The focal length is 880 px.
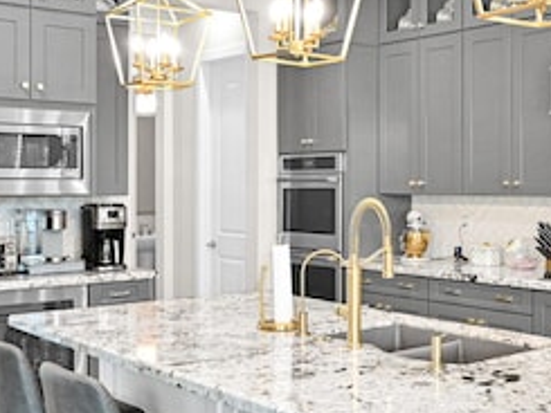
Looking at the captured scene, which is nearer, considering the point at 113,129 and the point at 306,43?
the point at 306,43

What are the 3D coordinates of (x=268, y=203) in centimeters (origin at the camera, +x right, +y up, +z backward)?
(-3, 3, -641)

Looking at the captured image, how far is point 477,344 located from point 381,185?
3.22 metres

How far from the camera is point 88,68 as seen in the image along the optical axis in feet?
17.1

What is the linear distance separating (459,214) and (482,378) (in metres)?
3.62

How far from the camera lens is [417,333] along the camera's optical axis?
9.79ft

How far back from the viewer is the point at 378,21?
5.88 meters

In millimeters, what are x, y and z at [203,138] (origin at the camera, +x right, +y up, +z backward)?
(-569, 569, -7468)

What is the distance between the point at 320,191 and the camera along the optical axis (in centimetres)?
599

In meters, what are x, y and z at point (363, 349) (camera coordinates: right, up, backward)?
(0.27, -0.43, -2.65)

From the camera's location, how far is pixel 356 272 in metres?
2.74

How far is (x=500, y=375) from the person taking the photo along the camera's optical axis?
2.20m

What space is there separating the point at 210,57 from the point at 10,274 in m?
2.98

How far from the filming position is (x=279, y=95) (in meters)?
6.39

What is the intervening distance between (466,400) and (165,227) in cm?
587

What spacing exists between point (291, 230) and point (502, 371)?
401 centimetres

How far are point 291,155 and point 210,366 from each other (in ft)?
12.8

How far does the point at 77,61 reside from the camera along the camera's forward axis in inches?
204

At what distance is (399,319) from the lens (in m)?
3.11
